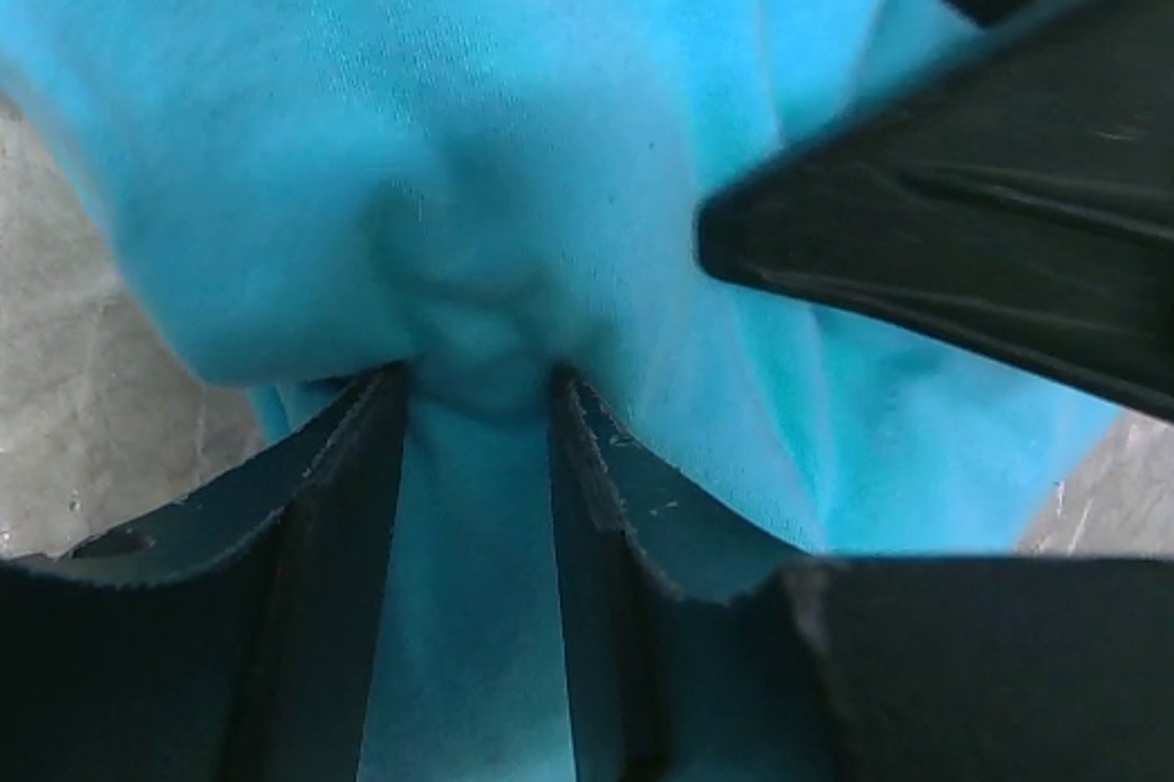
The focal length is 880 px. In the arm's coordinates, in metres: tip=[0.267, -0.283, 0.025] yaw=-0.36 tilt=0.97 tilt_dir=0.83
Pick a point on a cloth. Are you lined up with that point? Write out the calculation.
Cloth: pixel (393, 39)
Going straight down, the gripper lands at: (472, 385)
Offset right in the picture ≈ -0.018 m
Offset up in the picture ≈ 0.054 m
Picture right, in the arm's axes = (cos(yaw), sin(yaw)) = (cos(-0.36), sin(-0.36)) = (0.936, -0.352)
Picture up, in the arm's axes = (-sin(yaw), cos(yaw)) = (0.352, 0.936)
Move = offset right · picture right + offset up · picture up = -0.018 · (0.936, -0.352) + 0.054 · (0.352, 0.936) = (0.002, 0.057) m
Goal = tip + move = (0.267, -0.283) + (0.002, 0.057) = (0.269, -0.226) m
Distance to move = √(0.002² + 0.057²) = 0.057 m
Lined up (within 0.02 m)? 0.057 ≥ 0.02, so no
